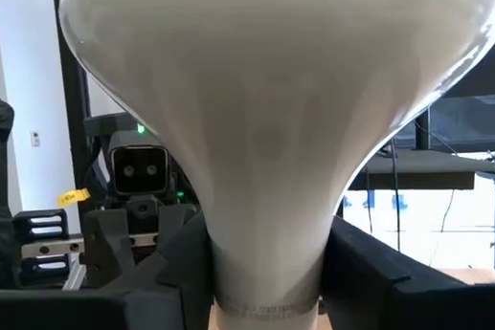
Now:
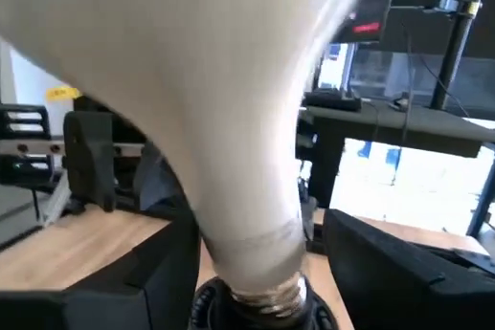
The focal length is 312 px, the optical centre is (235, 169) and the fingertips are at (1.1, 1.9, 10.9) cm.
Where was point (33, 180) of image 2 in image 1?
[53, 279]
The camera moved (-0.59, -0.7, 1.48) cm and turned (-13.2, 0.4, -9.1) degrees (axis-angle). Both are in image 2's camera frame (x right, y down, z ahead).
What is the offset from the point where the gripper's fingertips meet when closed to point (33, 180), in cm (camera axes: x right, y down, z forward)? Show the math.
In image 1: (53, 279)
Lens distortion: too large to triangulate
Estimated depth ≈ 22.7 cm
Right of the camera ≈ -14.9 cm
Down from the camera ≈ 0.8 cm
Offset = (right, down, depth) − fingertips = (-14.9, 0.8, 22.7) − (1.1, 1.9, 10.9) = (-16.0, -1.1, 11.8) cm
Between the fingers? no
